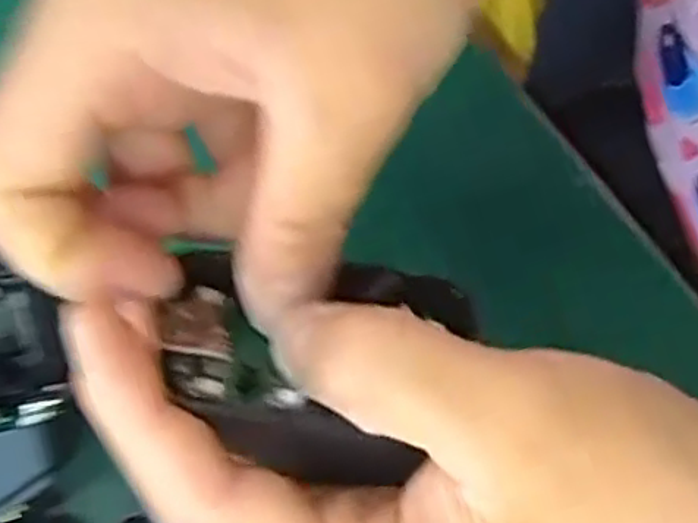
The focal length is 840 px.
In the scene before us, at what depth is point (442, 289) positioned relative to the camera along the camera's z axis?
0.630 ft

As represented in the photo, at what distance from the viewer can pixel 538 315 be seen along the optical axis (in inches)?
10.89

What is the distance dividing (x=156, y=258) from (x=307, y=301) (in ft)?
0.10

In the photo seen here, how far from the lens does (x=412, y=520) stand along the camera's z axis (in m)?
0.15

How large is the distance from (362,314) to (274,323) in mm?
23

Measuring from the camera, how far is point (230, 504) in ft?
0.47

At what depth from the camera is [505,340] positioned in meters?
0.28

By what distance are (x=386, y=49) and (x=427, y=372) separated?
2.28 inches

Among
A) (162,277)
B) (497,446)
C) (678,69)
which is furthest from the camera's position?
(678,69)

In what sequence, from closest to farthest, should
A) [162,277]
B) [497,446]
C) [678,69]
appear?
[497,446] < [162,277] < [678,69]

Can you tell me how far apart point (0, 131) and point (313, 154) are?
0.05 meters

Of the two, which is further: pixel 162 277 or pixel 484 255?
pixel 484 255

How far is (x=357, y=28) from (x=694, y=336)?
179 mm

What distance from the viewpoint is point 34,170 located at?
14.7 cm

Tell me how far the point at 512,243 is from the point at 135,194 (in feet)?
0.47

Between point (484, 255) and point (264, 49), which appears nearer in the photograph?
point (264, 49)

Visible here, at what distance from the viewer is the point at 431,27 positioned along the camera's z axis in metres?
0.15

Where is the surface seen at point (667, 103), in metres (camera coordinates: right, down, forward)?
(0.105, -0.052, 0.274)

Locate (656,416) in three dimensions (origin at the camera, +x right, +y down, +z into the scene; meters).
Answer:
(0.052, 0.026, 0.142)

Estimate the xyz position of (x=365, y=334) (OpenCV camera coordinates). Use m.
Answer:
(0.003, 0.013, 0.147)

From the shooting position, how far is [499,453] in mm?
137

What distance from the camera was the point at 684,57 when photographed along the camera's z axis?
25.9cm

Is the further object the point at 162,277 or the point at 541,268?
the point at 541,268
